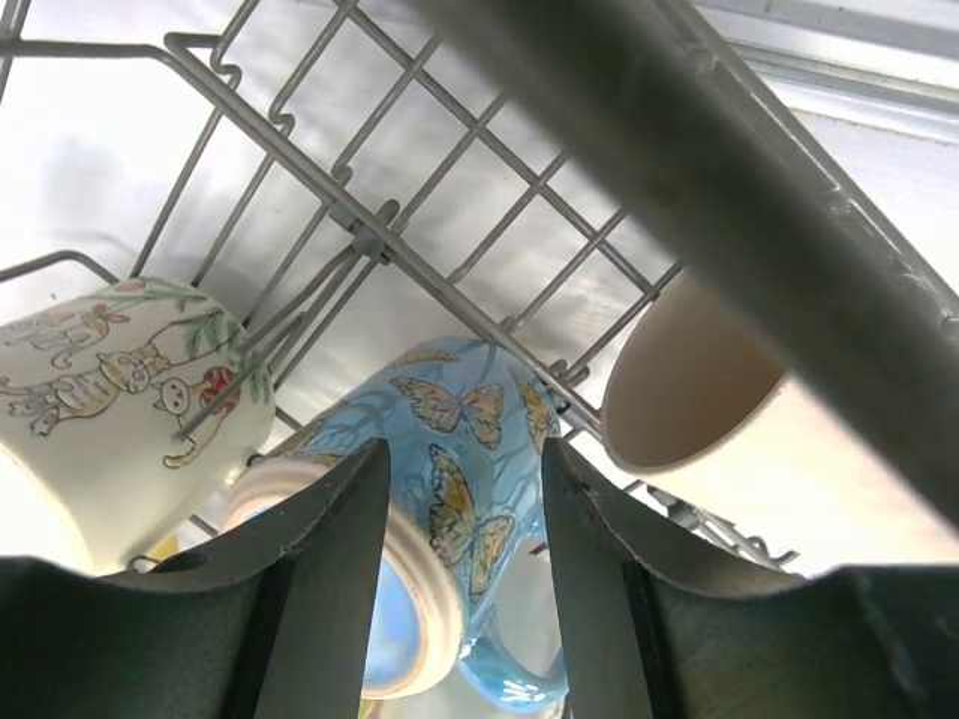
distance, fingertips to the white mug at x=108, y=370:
14.8 centimeters
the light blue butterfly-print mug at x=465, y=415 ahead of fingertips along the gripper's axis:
3.6 centimeters
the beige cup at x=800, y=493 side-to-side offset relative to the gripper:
right: 9.0 centimeters
